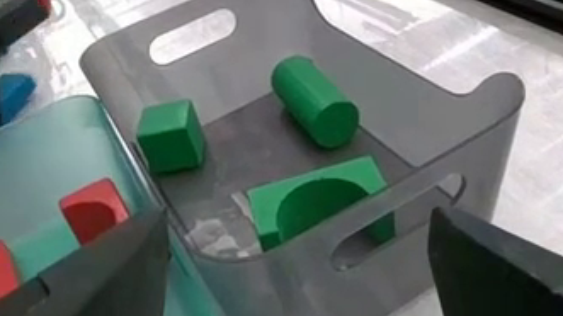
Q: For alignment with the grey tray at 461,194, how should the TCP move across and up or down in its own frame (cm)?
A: 6.8 to the right, 4.0 down
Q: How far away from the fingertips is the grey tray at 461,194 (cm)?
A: 12.1
